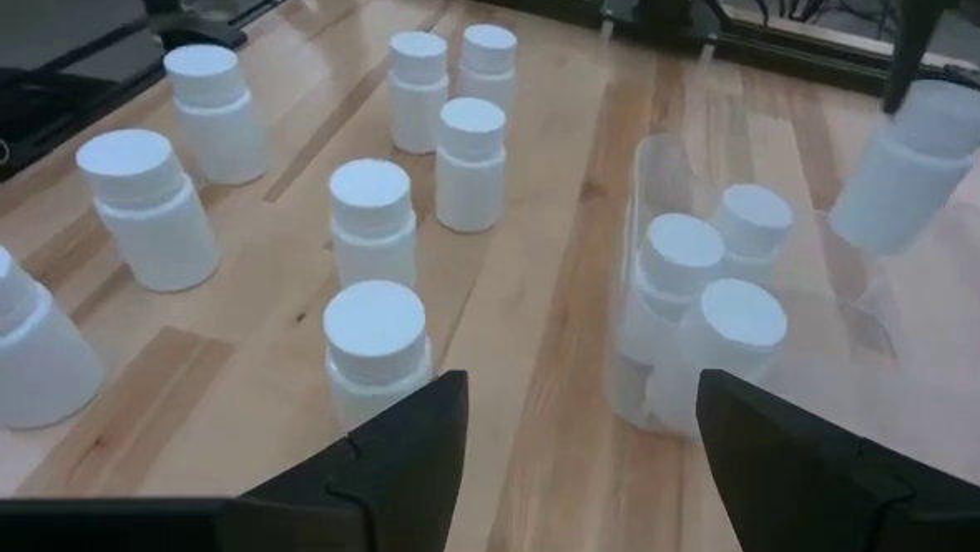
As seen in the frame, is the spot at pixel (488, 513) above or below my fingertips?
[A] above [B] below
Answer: B
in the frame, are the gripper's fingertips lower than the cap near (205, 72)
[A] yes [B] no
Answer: A
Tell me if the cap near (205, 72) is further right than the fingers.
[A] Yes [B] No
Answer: B
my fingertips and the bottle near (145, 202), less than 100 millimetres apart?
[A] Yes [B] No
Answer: B
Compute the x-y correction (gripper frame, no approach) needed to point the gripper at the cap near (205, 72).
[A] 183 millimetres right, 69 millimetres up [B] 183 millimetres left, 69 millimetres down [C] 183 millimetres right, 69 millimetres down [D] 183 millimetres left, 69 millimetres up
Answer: D
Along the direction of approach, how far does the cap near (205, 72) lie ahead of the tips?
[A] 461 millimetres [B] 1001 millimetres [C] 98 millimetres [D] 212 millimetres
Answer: D
